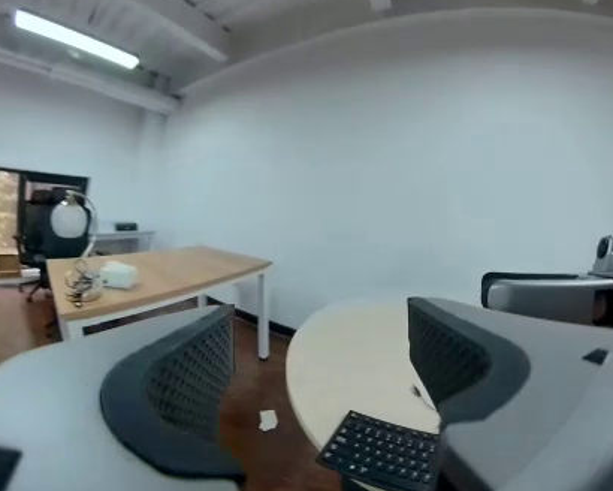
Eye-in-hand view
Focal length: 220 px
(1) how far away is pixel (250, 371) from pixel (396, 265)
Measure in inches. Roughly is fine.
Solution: 49 in
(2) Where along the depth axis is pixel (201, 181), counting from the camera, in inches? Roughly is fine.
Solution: 92 in
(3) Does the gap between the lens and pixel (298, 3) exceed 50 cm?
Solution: Yes
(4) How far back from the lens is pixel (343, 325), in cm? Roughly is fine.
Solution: 82 cm
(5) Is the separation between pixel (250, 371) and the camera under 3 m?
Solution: Yes
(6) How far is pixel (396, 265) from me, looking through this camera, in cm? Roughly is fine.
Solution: 148 cm
